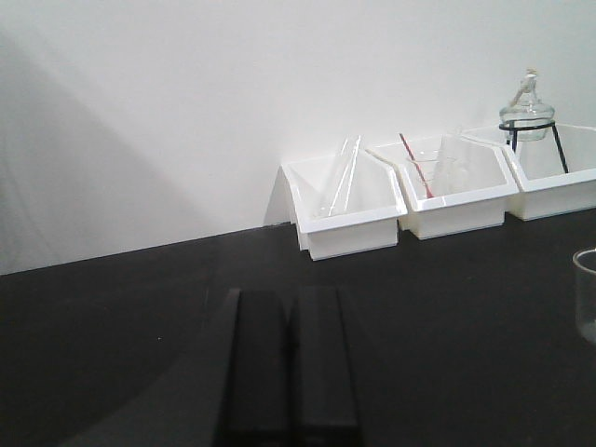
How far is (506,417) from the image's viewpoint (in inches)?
13.29

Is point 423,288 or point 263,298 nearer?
point 263,298

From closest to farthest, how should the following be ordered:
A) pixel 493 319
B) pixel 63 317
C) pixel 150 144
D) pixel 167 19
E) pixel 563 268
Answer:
pixel 493 319 < pixel 563 268 < pixel 63 317 < pixel 167 19 < pixel 150 144

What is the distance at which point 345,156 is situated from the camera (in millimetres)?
825

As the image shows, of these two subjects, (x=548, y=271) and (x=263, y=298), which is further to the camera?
(x=548, y=271)

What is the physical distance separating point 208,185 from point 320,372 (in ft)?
2.488

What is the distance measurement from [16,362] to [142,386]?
0.188 m

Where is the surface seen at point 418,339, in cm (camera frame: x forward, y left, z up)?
(44.4, -12.6, -13.1)

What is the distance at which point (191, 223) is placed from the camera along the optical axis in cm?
83.7

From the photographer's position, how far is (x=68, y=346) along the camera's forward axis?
0.544 metres

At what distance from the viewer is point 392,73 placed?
804mm

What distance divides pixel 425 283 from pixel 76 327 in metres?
0.437

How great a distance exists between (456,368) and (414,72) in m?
0.559

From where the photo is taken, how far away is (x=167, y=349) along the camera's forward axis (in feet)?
1.645

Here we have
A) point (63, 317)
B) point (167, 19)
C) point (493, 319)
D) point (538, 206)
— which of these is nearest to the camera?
point (493, 319)

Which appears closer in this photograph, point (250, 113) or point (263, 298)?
point (263, 298)

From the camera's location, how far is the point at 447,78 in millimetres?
817

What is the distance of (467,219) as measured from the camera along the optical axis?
2.168 feet

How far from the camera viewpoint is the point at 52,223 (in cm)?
80.9

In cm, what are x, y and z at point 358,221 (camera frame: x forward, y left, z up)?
(62.5, -9.7, -2.4)

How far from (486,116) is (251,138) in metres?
0.430

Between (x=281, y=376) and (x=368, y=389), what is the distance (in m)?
0.016

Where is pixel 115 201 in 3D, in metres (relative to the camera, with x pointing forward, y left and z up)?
(0.812, 0.303, 0.003)
